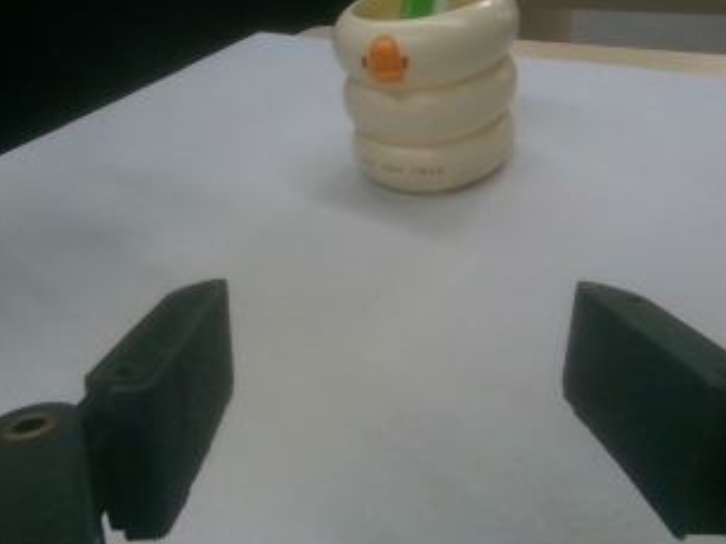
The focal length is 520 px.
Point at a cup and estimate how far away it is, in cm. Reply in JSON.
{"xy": [426, 65], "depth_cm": 25.6}
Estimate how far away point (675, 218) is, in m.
0.261
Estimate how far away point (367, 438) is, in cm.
19.6
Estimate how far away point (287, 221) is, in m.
0.318
